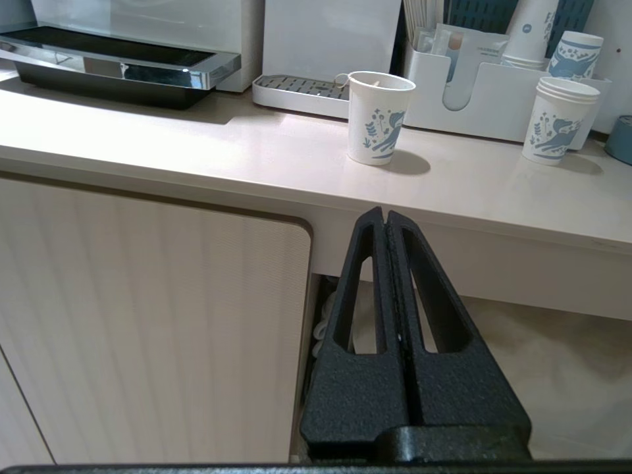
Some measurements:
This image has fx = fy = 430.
Operator: Is the gap between the camera and the point at (172, 291) smaller than 40 cm?
Robot: No
Operator: How far does the point at (240, 173) lie from the point of view of this shot?
Robot: The camera is 43.9 cm from the point at (240, 173).
Operator: Depth check: which is nearer the camera, the point at (62, 53) or the point at (31, 391)?
Robot: the point at (62, 53)
Operator: Which is closer: the point at (71, 274), the point at (536, 403)?
Robot: Pretty sure it's the point at (71, 274).
Operator: Estimate depth: the point at (555, 182).
Robot: Maybe 51.1 cm.
Operator: How far from the point at (71, 274) is the point at (31, 391)?
Robot: I'd say 27.3 cm.
